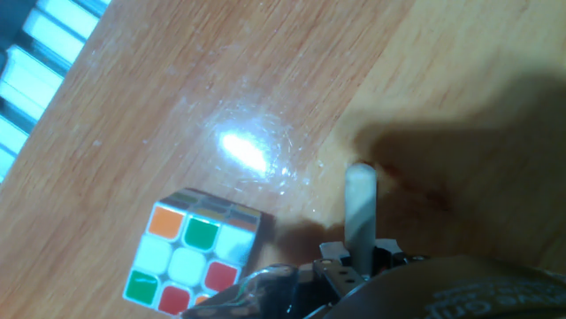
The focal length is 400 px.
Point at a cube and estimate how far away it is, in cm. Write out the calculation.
Position in the image: (197, 242)
Edges: (142, 238), (240, 272)
Apparent span = sqrt((240 - 142)^2 + (272 - 238)^2) = 104 px
Actual span: about 5.4 cm
Distance = focal length * actual span / apparent span = 400 * 5.4 / 104 = 20.8 cm
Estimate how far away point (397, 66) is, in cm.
25.6
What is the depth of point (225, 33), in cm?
25.9
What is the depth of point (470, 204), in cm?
25.7
